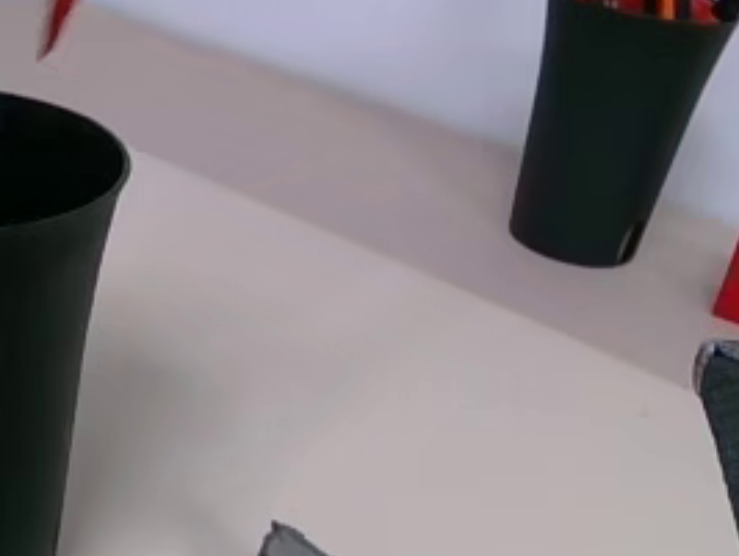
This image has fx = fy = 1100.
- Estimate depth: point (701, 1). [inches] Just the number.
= 19.8
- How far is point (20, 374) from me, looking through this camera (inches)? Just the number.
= 8.0
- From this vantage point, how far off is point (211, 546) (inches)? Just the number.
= 11.2
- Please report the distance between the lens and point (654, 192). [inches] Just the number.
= 20.2
